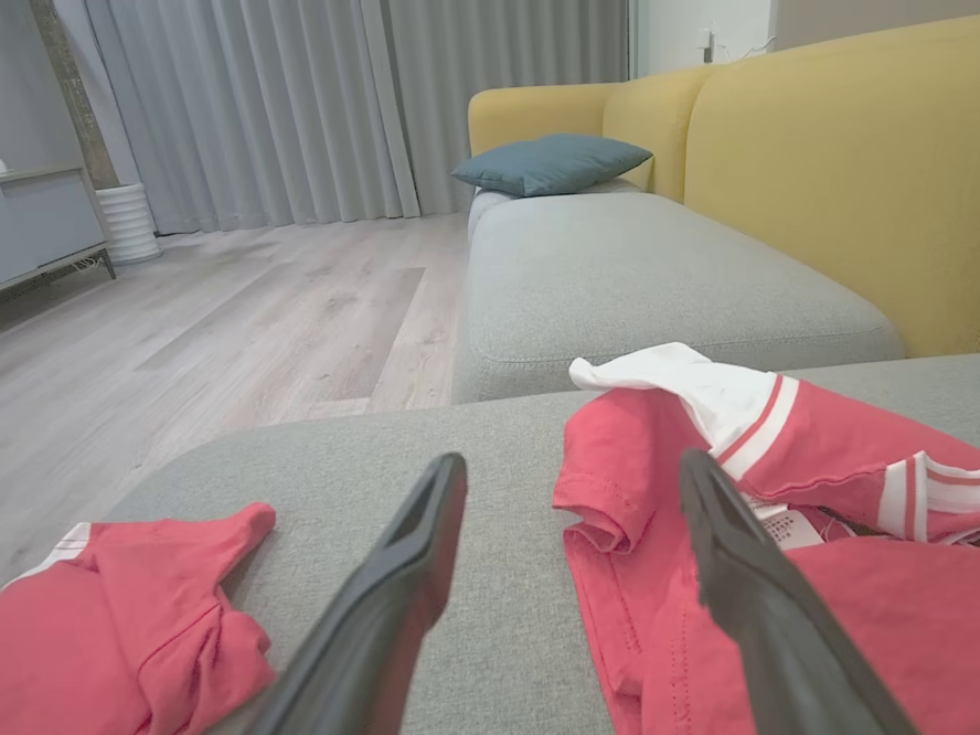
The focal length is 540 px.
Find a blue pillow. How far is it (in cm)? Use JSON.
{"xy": [547, 167], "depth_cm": 158.0}
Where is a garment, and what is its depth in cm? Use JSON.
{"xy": [110, 658], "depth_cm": 20.2}
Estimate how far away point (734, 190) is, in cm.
120.4
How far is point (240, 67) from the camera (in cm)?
304.0
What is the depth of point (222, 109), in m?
3.122
